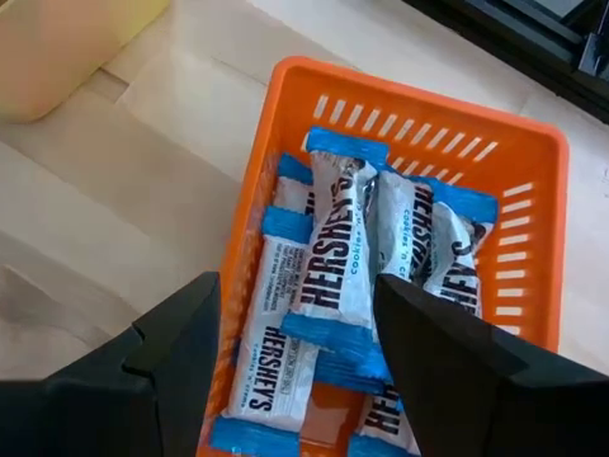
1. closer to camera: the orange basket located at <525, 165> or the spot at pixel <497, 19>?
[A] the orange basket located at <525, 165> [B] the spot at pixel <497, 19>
[A] the orange basket located at <525, 165>
